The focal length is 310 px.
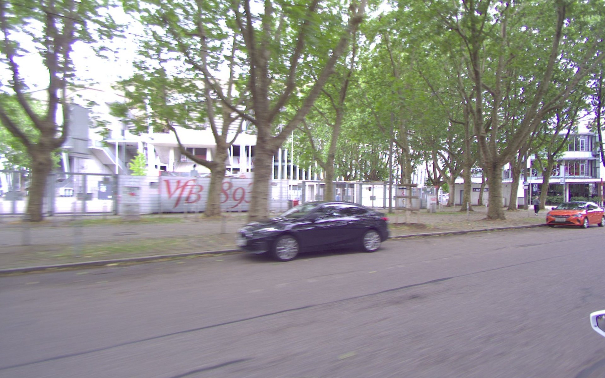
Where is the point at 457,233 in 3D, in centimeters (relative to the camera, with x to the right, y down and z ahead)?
(641, 169, 1306)

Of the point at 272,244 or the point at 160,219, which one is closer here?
the point at 272,244

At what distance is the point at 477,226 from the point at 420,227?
3403 millimetres

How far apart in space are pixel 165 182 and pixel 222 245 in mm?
14706

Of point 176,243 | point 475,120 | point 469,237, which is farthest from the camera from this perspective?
point 475,120

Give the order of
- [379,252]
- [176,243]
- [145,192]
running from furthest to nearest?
[145,192], [176,243], [379,252]

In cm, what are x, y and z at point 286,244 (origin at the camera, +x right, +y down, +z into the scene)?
(-44, 125, 753)

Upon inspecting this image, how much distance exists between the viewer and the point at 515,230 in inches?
554

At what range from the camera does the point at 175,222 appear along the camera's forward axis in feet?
45.6

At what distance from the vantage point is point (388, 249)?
8.67m

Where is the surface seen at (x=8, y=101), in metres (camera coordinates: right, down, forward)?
(-15.70, -4.56, 16.41)

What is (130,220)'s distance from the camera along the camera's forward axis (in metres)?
14.5

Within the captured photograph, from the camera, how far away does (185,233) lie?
1104 centimetres

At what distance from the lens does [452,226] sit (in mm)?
14675

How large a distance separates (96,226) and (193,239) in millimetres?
5540

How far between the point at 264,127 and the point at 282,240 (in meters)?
5.01

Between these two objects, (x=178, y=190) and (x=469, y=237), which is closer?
(x=469, y=237)

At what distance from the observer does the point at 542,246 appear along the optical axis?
9.33 meters

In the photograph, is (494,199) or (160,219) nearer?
(160,219)

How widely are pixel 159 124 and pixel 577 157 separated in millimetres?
73033

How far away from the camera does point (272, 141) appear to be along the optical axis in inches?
442

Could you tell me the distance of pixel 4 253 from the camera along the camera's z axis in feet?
24.4

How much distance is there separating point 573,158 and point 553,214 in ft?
191
